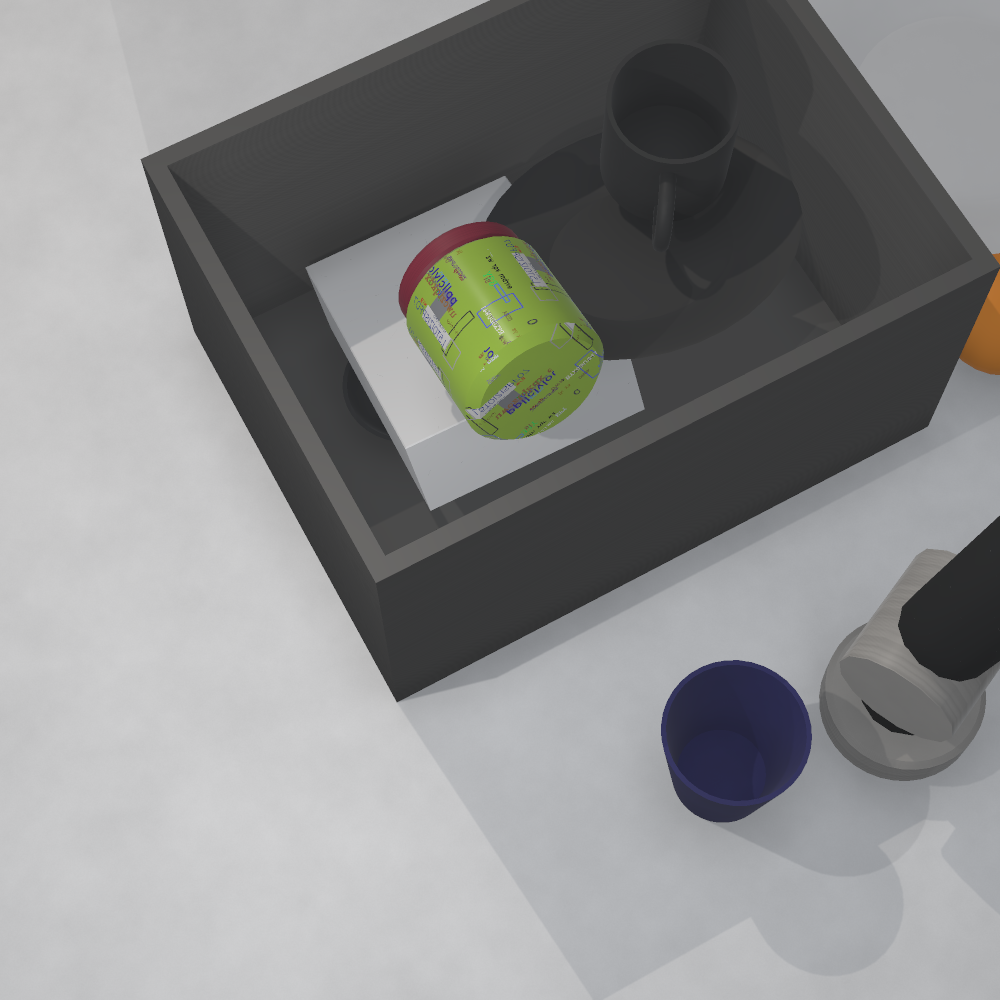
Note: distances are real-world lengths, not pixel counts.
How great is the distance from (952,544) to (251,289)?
0.492 m

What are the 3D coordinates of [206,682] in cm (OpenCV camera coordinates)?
(-18.7, 11.6, 130.2)

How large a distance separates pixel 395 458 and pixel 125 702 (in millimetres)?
237

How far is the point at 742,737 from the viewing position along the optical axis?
50.50 inches

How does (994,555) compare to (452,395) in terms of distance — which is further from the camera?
(452,395)

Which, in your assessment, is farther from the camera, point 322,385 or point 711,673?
point 322,385

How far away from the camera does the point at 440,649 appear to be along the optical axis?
124.8cm

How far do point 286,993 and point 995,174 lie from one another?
73.9cm

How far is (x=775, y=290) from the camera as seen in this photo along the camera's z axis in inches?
55.29

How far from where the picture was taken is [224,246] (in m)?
1.300

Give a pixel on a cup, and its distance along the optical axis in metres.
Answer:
[734,739], 1.282 metres

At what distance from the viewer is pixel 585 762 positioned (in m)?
1.281

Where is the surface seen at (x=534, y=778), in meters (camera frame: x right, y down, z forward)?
(0.022, 0.174, 1.277)

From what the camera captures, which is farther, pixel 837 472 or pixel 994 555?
pixel 837 472

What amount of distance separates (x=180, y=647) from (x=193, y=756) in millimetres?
73

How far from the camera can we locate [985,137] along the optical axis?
1449 millimetres

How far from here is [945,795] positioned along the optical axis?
1.272 metres

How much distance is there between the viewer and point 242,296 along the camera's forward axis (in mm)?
1366
